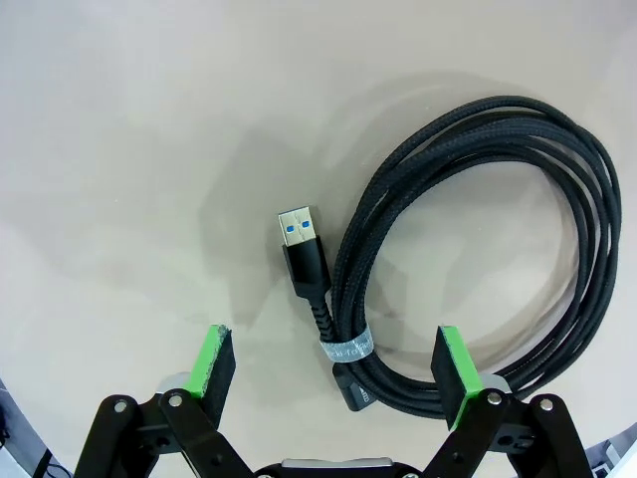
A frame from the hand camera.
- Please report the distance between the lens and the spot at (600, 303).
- ~14.2 cm
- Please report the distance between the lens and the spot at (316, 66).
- ~11.8 cm
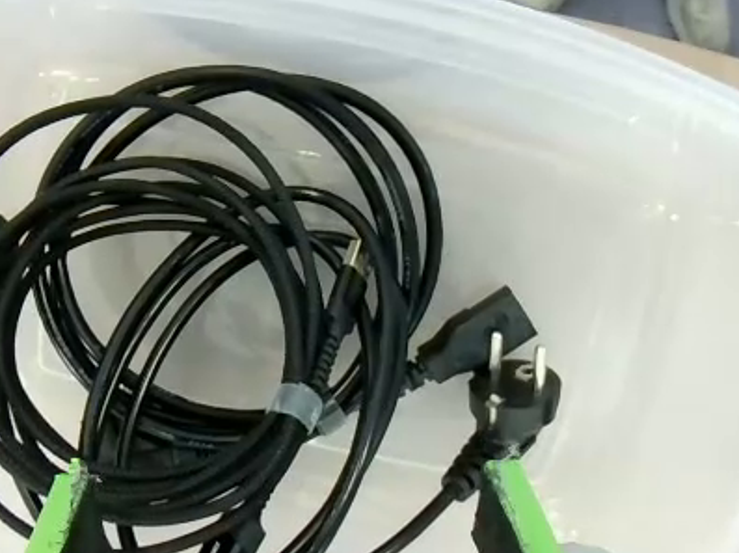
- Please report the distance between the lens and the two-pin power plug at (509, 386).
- ~24.9 cm
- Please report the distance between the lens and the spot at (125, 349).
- ~22.3 cm
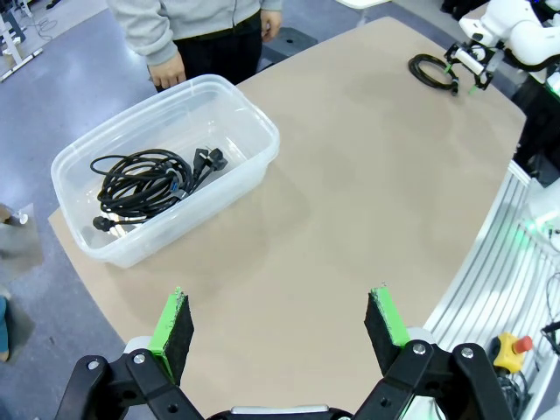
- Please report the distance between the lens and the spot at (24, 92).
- ~180.7 cm
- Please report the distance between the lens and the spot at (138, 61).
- ~198.6 cm
